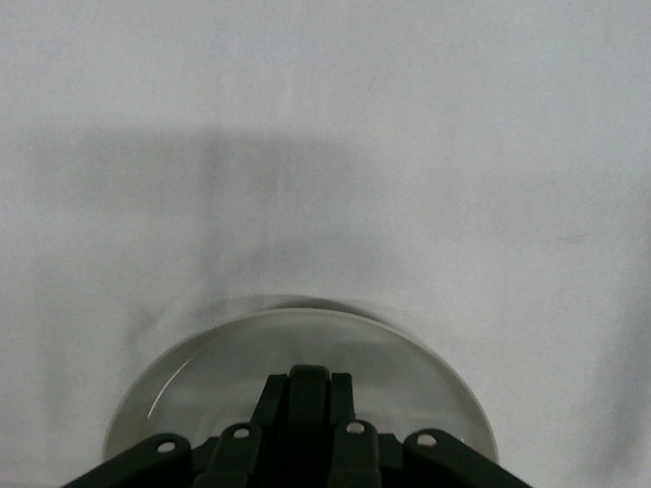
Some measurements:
Q: 10 cm: is the surface at x=59, y=229 farther than that from the camera? Answer yes or no.
A: yes
Q: distance camera the surface at x=309, y=305
Answer in centimetres. No need to be exact.
A: approximately 20 cm
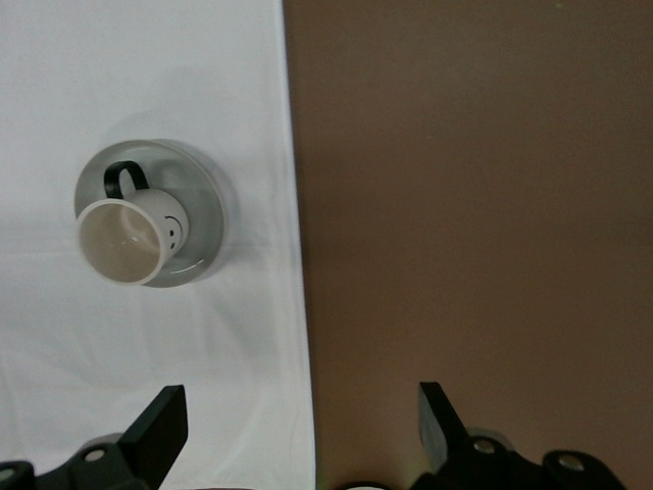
Q: 50 cm: is the surface at x=213, y=450 farther than that from the camera? Answer yes or no.
A: yes
Q: distance camera the surface at x=144, y=374
Answer in centimetres. No need to be exact.
A: approximately 57 cm
